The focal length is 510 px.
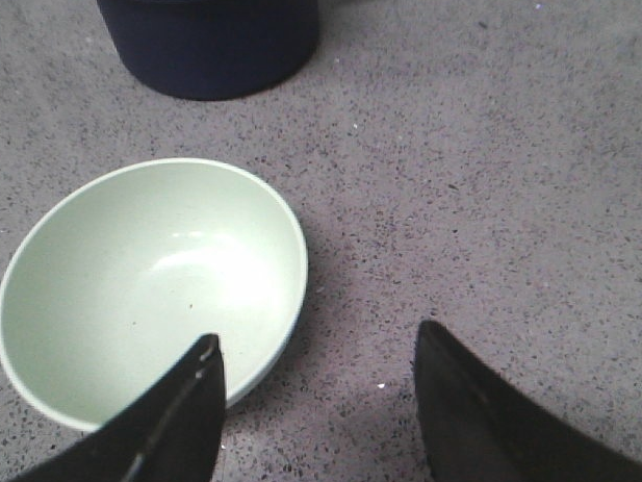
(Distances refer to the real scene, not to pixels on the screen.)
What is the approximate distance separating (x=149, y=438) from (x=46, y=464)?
13mm

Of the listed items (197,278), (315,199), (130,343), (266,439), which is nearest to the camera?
(266,439)

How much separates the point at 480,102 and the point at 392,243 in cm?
13.7

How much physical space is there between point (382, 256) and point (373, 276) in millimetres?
14

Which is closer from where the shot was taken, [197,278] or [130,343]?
[130,343]

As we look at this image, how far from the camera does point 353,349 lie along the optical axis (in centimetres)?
26.3

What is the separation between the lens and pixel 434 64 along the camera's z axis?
0.39m

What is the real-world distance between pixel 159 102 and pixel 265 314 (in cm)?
19.3

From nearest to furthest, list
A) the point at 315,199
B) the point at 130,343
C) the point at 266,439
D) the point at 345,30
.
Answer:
the point at 266,439
the point at 130,343
the point at 315,199
the point at 345,30

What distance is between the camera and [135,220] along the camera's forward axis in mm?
279

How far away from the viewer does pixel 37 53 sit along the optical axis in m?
0.41

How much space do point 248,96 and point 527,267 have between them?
223 millimetres

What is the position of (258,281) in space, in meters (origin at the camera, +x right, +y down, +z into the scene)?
(-0.034, 0.022, 0.280)

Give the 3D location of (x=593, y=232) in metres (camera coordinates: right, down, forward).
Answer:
(0.156, -0.005, 0.298)

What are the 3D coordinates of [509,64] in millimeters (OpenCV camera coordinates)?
(141, -132, 384)

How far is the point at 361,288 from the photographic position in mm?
282

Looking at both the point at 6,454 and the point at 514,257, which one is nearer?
the point at 6,454

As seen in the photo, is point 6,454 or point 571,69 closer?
point 6,454

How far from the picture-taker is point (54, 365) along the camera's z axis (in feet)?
0.75

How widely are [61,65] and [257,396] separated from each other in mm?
311

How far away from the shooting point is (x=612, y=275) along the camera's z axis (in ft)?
0.93

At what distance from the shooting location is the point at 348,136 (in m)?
0.35

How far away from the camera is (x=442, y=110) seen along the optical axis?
1.174 feet
